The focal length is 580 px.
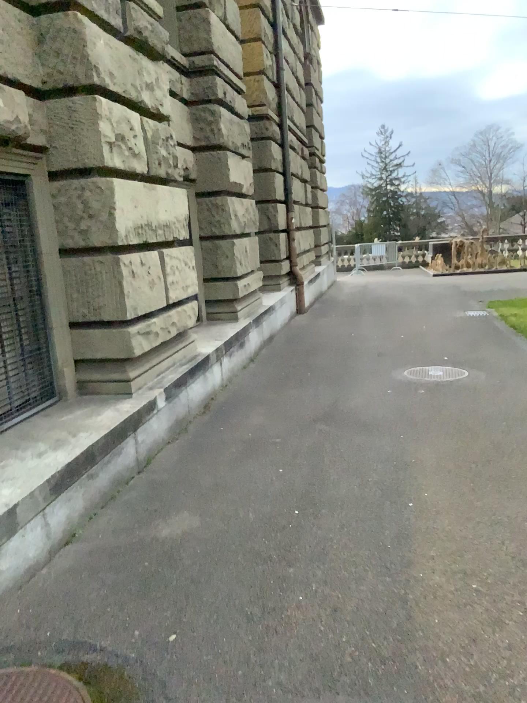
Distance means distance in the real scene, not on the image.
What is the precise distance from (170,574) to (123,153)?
115 inches

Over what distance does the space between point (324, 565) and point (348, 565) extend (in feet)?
0.37

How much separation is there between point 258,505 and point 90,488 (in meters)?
0.94

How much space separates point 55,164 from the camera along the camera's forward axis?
3867 mm

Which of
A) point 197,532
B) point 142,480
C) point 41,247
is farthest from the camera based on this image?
point 41,247

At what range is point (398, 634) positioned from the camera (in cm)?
221

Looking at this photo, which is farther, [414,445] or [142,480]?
[414,445]

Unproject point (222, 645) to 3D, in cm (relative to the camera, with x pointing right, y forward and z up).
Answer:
(-15, 218, -113)

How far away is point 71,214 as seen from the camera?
4004 millimetres

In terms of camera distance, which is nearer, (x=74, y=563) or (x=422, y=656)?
(x=422, y=656)

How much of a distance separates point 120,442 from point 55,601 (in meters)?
1.28

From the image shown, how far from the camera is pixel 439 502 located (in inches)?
129

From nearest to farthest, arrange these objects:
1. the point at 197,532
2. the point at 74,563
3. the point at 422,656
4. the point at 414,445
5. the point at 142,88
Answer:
the point at 422,656
the point at 74,563
the point at 197,532
the point at 414,445
the point at 142,88

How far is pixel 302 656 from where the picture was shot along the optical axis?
83.5 inches

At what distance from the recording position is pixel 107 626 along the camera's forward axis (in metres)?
2.31

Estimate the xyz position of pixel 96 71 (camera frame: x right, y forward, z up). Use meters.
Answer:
(-1.10, 3.87, 1.80)

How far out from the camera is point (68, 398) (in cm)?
412

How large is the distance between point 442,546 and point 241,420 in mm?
2330

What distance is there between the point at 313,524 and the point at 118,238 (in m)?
2.39

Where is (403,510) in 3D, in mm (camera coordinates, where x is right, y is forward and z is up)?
(772, 3197, -913)

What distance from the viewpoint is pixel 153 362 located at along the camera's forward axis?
480 cm

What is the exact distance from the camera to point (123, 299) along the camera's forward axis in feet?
13.6
